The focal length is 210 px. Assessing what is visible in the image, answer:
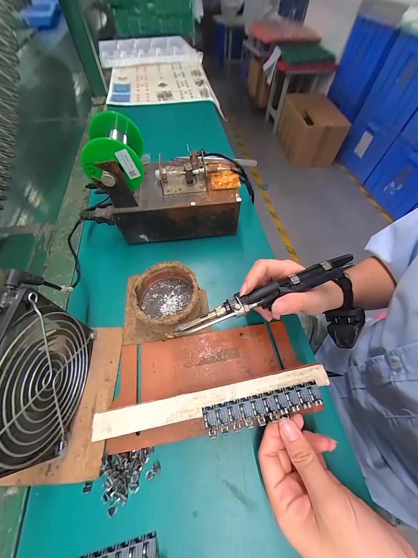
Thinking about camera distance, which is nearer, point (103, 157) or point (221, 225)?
point (103, 157)

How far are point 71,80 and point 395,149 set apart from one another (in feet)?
6.708

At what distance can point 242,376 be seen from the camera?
230 mm

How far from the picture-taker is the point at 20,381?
0.503 feet

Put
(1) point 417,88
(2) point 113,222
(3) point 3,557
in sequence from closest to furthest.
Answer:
(3) point 3,557 < (2) point 113,222 < (1) point 417,88

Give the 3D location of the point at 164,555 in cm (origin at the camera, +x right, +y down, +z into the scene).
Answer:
(-3.6, 22.2, 16.6)

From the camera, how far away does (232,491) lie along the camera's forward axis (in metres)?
0.188

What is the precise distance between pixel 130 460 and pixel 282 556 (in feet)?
0.480

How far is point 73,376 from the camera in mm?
208

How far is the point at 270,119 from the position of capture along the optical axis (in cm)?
216.9

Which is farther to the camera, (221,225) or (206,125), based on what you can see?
(206,125)

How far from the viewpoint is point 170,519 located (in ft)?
0.584

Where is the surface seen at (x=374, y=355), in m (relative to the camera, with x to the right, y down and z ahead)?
(0.199, 0.091, 0.247)

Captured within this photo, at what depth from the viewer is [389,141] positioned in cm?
141.1

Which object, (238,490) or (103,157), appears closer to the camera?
(238,490)

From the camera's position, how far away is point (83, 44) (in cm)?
51.2

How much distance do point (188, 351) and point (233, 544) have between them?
6.28 inches

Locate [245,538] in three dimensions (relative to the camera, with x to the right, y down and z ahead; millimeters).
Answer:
(31, 218, 173)

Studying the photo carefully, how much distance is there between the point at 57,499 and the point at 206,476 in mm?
134

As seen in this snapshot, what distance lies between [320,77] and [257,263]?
256.9 cm

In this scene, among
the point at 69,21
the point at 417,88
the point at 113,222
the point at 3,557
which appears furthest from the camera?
the point at 417,88

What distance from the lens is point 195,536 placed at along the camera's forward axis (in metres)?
0.173

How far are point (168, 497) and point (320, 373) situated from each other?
0.589ft
